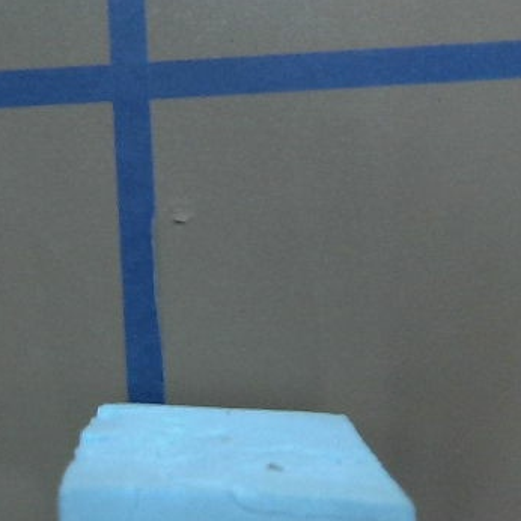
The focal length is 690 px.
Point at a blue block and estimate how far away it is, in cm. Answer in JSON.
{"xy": [169, 488], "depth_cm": 11.9}
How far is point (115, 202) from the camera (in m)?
0.19
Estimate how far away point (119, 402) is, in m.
0.19
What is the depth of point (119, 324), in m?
0.19
